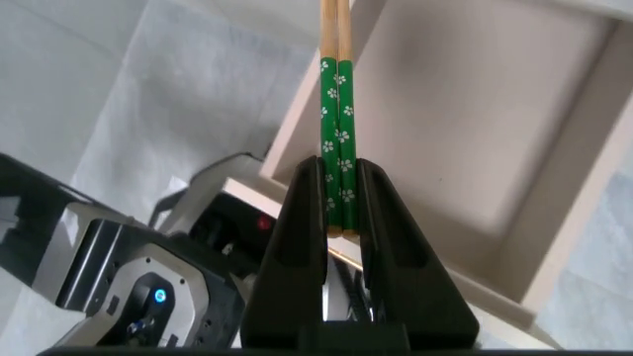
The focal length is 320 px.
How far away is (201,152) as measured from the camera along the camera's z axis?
1.035 m

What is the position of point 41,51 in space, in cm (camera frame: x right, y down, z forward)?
(-75.4, -34.5, 88.3)

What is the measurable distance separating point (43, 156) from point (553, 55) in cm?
133.7

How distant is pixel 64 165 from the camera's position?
110.1 centimetres

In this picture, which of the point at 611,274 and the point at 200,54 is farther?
the point at 200,54

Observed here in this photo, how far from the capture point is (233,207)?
2.396 ft

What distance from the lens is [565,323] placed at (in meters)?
0.744

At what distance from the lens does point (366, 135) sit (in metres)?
0.526

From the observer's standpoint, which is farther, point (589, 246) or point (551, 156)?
point (589, 246)

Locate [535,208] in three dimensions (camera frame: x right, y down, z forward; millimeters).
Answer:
(287, 40, 417)

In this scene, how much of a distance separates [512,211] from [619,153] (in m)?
0.160

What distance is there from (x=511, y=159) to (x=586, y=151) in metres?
0.109

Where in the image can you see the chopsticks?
[336, 100]

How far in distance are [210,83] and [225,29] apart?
0.178 meters

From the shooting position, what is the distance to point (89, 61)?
1.002 m

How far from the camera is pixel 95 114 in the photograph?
110.7 centimetres

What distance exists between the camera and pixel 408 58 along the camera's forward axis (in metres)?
0.507

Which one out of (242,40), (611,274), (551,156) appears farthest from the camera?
(242,40)
